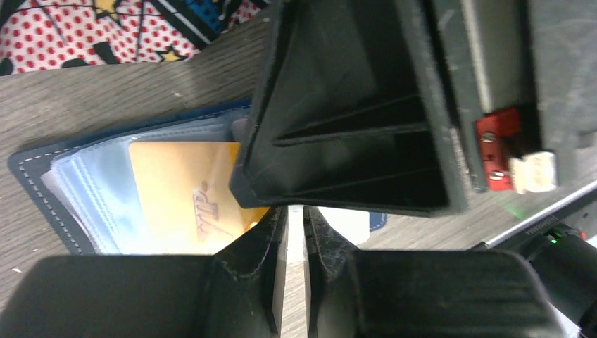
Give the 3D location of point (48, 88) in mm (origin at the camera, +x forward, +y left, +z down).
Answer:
(101, 84, -28)

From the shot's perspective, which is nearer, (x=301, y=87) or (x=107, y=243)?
(x=301, y=87)

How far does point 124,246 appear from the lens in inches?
5.07

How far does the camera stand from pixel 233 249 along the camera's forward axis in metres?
0.085

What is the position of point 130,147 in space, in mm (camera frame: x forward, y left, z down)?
(113, 63, -9)

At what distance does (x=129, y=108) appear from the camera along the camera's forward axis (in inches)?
4.47

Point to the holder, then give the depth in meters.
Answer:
[32,169], 0.112 meters

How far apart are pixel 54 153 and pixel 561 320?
367 millimetres

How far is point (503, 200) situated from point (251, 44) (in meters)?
0.232

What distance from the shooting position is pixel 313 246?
8.7cm

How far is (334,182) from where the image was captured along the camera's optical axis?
0.324 feet

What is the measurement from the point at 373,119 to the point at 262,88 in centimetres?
3.2

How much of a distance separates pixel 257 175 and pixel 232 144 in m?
0.026

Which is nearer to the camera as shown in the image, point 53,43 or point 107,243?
point 53,43

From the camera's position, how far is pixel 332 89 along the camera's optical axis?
0.081m

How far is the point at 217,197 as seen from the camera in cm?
13.6

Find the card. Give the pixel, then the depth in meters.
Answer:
(179, 193), 0.129 meters

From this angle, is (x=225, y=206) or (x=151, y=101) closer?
(x=151, y=101)

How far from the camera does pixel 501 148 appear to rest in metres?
0.061
